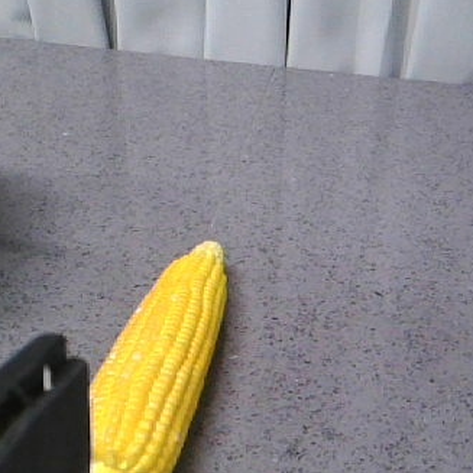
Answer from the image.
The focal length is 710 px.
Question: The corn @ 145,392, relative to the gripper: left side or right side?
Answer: left

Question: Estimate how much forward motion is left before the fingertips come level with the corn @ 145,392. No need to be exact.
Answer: 17 centimeters

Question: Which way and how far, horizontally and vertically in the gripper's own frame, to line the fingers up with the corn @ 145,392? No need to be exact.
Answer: left 6 centimeters, then down 13 centimeters

